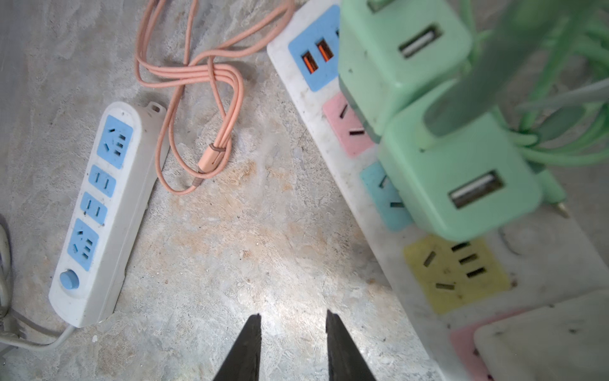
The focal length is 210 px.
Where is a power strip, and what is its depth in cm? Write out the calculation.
Location: (119, 179)
Edge pixels: (75, 326), (141, 107)
Span in pixels = √((141 − 75)² + (326 − 107)²) = 229 px
True span ≈ 19.1 cm
Depth = focal length × true span ÷ span in pixels = 210 × 19.1 ÷ 229 = 17.5 cm
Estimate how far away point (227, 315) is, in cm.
17.5
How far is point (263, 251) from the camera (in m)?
0.166
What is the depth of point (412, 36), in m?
0.064
